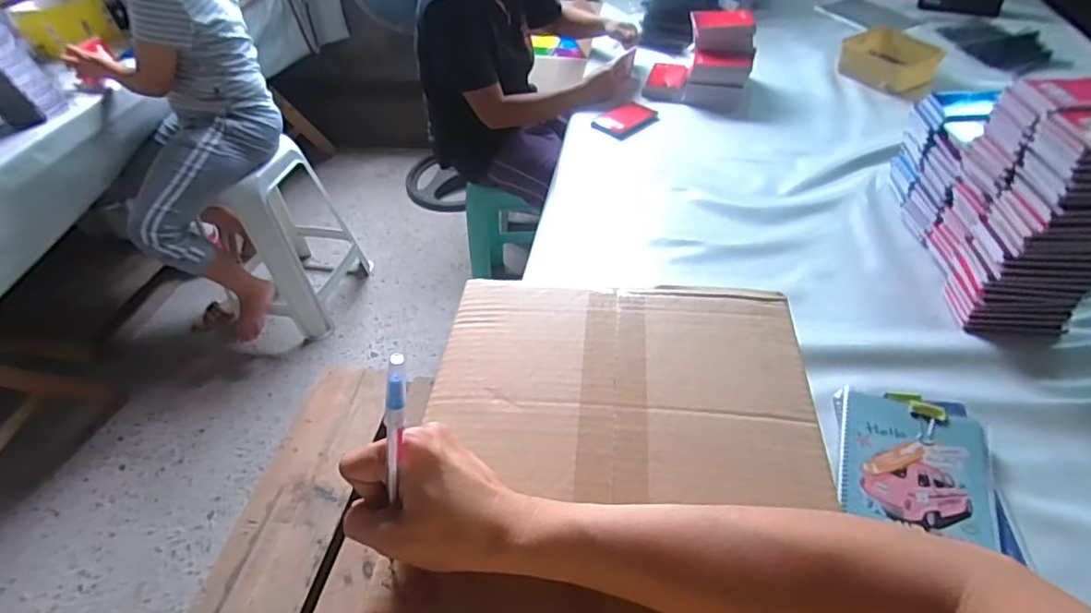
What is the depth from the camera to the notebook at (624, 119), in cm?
134.1
